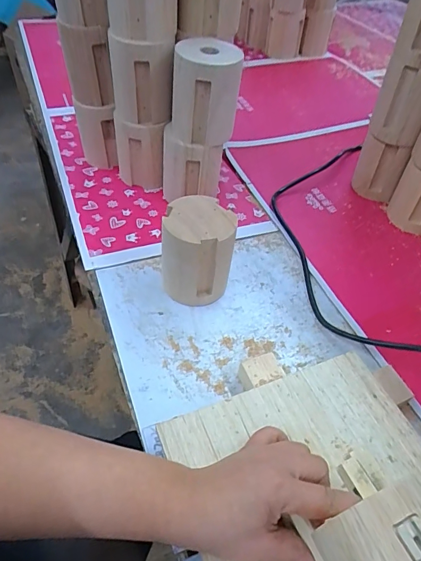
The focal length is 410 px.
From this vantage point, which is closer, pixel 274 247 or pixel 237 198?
pixel 274 247

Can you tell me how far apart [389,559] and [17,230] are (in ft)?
5.209

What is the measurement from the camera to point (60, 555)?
0.381 m

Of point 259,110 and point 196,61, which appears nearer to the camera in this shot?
point 196,61

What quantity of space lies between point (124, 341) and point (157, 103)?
32.1 centimetres

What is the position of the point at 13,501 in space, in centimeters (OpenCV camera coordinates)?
(-11.9, 13.4, 24.9)

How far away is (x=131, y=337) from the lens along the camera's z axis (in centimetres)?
44.0

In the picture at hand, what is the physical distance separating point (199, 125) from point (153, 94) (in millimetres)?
78

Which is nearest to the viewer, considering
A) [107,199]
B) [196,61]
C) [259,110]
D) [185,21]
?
[196,61]

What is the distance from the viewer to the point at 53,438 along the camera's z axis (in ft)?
0.916

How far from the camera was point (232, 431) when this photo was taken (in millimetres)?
354

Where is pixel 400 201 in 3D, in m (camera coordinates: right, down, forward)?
(0.276, -0.116, 0.600)

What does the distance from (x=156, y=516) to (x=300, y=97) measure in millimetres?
866

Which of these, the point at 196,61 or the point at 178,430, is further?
the point at 196,61

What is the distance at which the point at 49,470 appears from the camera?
26.0 cm

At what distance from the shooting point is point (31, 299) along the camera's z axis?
132.9 cm

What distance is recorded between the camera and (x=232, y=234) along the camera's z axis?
1.385 feet

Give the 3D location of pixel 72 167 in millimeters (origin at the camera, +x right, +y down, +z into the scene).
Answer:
(-221, -180, 658)

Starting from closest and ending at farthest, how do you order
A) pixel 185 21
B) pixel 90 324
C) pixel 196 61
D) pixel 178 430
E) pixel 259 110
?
pixel 178 430
pixel 196 61
pixel 185 21
pixel 259 110
pixel 90 324

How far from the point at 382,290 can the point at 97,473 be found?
0.405 meters

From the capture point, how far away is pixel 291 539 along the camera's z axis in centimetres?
27.9

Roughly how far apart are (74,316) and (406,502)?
1.170m

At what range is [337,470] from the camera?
33.1cm
